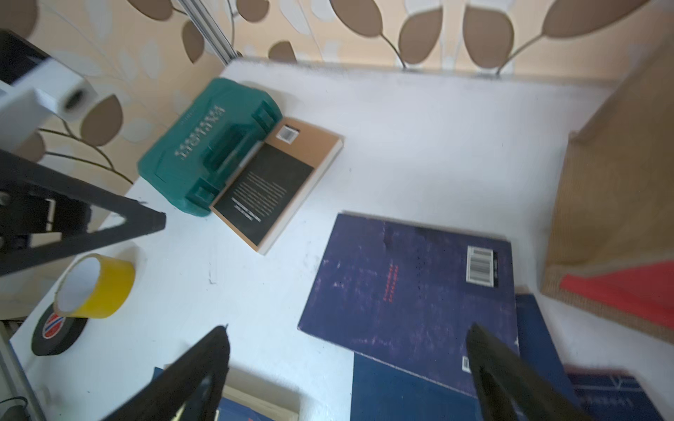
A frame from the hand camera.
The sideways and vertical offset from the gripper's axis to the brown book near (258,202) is 14.2 cm to the left and 8.0 cm down.
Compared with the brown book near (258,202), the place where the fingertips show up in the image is lower.
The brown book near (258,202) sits 33.0 cm from the gripper's fingertips.
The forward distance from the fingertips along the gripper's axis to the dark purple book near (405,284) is 13.9 cm.
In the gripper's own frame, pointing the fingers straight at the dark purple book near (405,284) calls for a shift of 7.0 cm to the right and 10.4 cm down.
